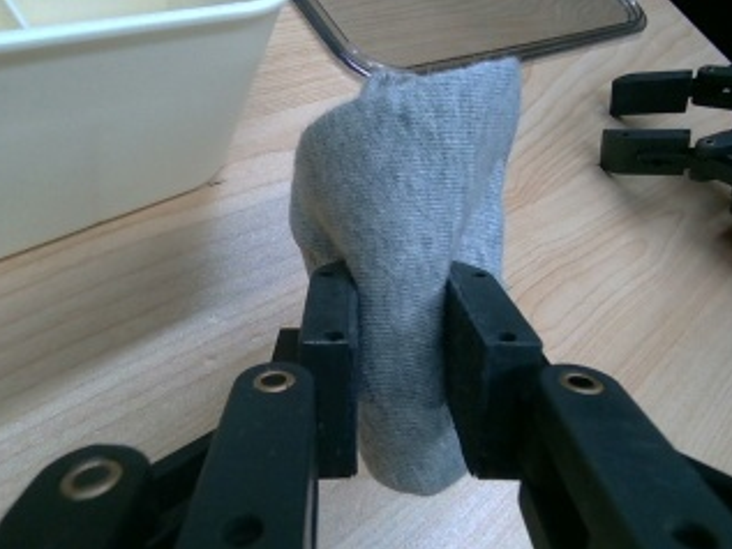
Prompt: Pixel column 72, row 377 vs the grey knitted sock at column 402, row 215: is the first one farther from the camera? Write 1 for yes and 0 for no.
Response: 1

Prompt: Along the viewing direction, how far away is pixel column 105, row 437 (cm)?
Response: Around 13 centimetres.

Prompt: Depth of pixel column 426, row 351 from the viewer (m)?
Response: 0.09 metres from the camera.

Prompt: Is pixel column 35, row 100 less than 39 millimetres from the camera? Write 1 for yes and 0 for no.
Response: 0

